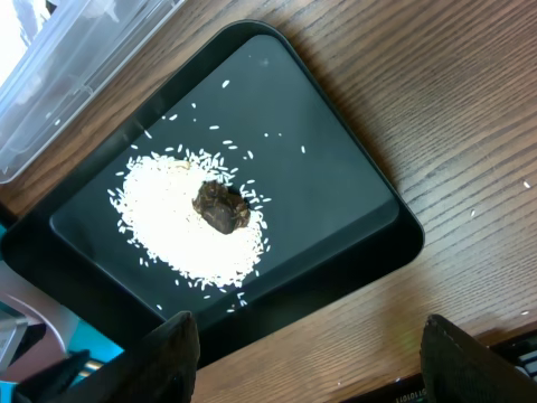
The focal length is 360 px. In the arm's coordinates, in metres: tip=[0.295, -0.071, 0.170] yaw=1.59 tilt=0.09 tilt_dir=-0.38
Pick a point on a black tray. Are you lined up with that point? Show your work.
Black tray: at (345, 242)
Going straight down, the gripper lands at: (318, 125)
Error right in the image ≈ 0.023 m
Error up in the image ≈ -0.095 m
Image right, in the arm's axes = (cos(yaw), sin(yaw)) = (cos(1.59), sin(1.59)) = (-0.019, 1.000)
Image up, in the arm's axes = (-sin(yaw), cos(yaw)) = (-1.000, -0.019)
Move = error right × image right + error up × image up = 0.023 × (-0.019, 1.000) + (-0.095) × (-1.000, -0.019) = (0.095, 0.025) m
New position = tip + move = (0.295, -0.071) + (0.095, 0.025) = (0.390, -0.046) m
Distance to move = √(0.095² + 0.025²) = 0.098 m
Lined up (within 0.02 m)? 0.098 ≥ 0.02, so no
